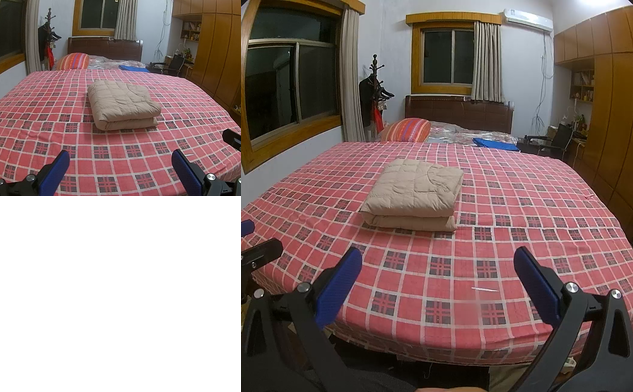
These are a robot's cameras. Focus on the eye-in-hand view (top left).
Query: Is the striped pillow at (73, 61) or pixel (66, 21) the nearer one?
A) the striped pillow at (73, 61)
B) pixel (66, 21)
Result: A)
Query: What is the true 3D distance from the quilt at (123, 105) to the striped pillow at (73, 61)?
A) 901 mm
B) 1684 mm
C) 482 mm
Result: B)
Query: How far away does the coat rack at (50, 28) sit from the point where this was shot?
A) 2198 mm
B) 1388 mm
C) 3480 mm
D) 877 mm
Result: A)
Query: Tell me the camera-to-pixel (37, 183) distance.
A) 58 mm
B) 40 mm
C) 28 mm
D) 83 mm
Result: A)
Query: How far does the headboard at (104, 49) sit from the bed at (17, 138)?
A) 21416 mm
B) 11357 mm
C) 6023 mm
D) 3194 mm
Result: D)
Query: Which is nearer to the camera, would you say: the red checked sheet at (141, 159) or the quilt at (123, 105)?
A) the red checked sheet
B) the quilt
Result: A)
